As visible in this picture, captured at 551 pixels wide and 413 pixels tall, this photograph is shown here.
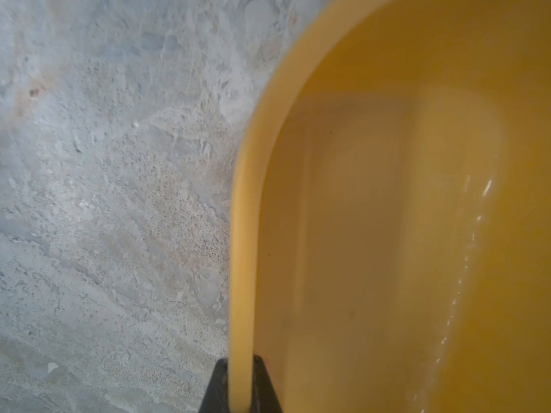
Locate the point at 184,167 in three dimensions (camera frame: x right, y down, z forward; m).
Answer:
(-0.044, -0.017, 0.116)

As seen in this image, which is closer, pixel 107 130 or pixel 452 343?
pixel 107 130

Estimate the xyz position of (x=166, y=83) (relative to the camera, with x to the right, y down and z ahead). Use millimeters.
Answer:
(-47, -48, 105)

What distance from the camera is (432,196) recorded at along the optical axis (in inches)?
5.62

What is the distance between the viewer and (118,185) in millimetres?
108

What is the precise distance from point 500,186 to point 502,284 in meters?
0.046

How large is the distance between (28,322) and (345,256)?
0.551 feet

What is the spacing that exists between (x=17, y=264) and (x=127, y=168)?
0.225 ft

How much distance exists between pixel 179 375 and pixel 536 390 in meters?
0.185

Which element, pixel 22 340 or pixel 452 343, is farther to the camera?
pixel 452 343

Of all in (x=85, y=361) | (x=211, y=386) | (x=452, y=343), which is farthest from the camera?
(x=452, y=343)

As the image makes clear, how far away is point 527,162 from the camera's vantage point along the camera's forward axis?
129 mm

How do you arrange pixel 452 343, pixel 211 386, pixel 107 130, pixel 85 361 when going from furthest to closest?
pixel 452 343 → pixel 85 361 → pixel 107 130 → pixel 211 386

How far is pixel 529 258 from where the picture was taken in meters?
0.136

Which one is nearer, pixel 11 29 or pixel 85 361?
pixel 11 29

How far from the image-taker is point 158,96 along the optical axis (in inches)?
4.13

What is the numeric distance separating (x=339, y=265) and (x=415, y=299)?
0.170ft

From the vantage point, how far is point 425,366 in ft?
0.554

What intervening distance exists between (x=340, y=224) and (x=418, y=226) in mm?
43

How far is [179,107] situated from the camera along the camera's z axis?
10.9 centimetres

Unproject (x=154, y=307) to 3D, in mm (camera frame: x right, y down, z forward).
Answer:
(-68, 53, 131)

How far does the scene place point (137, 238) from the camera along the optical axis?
11.8cm

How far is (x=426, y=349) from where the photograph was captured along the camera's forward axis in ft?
0.543
